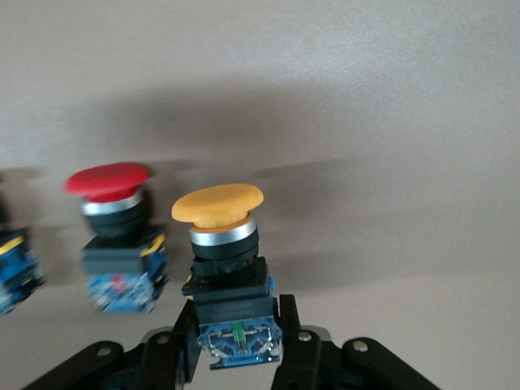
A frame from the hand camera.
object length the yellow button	39 millimetres.
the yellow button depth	130 millimetres.
